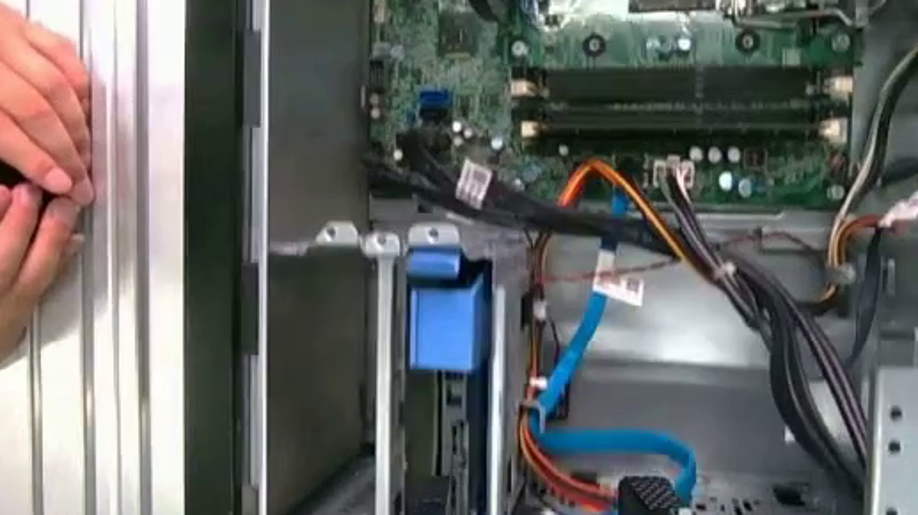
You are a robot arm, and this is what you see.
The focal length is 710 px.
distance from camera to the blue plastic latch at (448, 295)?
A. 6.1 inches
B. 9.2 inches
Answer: B.
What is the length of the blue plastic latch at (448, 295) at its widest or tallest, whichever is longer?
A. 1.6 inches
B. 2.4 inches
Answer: A.
